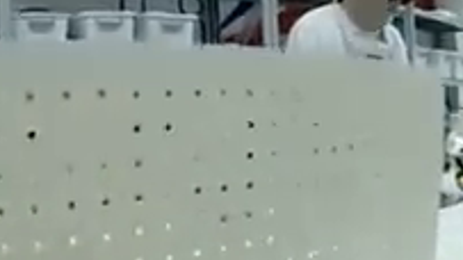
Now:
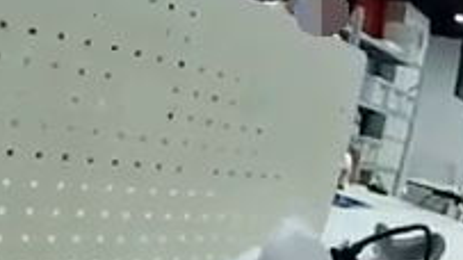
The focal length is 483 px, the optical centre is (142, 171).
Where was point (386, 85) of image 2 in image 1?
[450, 55]
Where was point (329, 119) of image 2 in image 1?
[418, 156]
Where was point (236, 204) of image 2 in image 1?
out of view
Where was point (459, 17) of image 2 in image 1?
out of view
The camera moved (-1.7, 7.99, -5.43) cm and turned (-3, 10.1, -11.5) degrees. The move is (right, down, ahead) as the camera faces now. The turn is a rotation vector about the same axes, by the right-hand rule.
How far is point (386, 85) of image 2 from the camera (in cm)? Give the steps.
Match in image 1: (450, 55)
Lens distortion: too large to triangulate
Depth ≈ 407.7 cm
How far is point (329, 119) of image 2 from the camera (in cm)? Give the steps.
Match in image 1: (418, 156)
Lens distortion: too large to triangulate
Depth ≈ 61.1 cm
